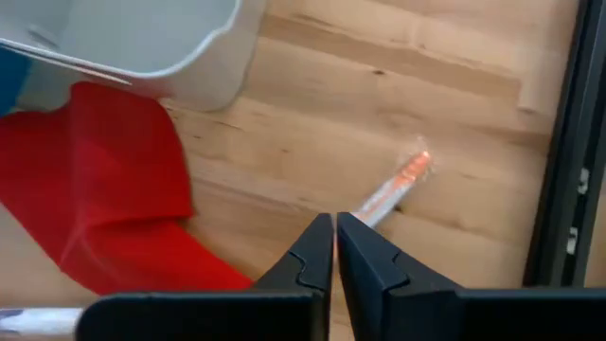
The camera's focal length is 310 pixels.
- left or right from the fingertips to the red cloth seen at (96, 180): Left.
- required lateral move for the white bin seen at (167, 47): Left.
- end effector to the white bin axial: 121 millimeters.
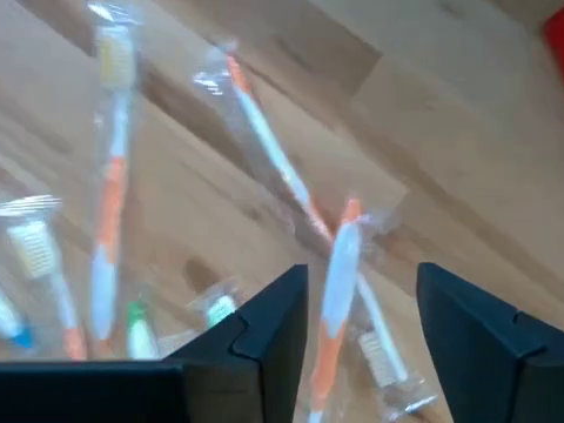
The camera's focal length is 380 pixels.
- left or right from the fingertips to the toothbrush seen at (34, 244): Left.
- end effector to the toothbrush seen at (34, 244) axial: 104 millimeters.
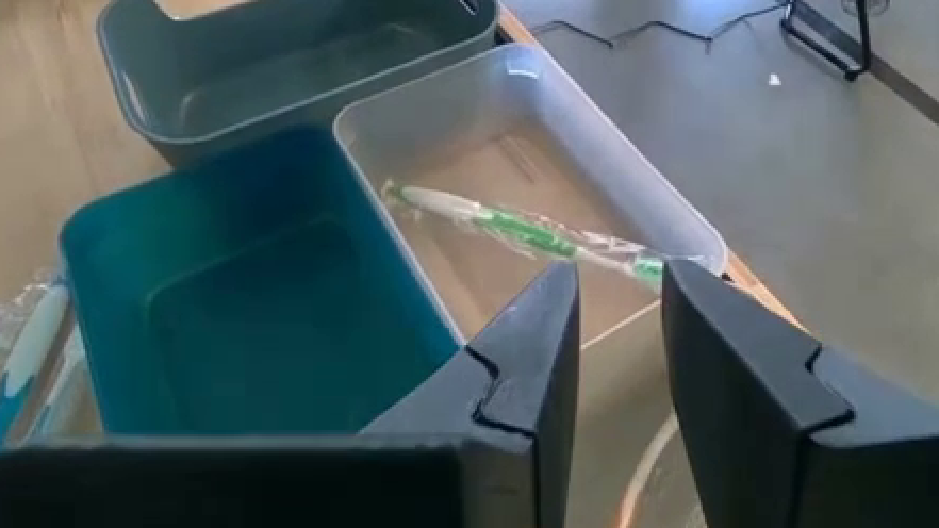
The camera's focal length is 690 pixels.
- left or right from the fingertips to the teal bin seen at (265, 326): Left.
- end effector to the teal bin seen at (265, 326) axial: 203 millimeters.
